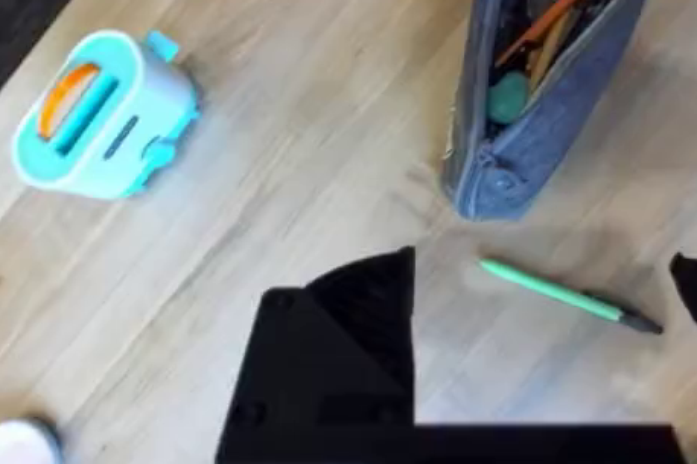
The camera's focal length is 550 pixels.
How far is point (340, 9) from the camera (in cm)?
49.1
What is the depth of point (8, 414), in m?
0.519
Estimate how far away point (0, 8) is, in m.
1.468
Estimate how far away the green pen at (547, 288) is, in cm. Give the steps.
Actual span ~ 15.0 cm
Opposite edges: (478, 263), (662, 330)
Span in the image = sqrt((662 - 478)**2 + (330 - 263)**2) = 196 px
Distance from the camera = focal length * actual span / span in the image = 550 * 15.0 / 196 = 42.1 cm
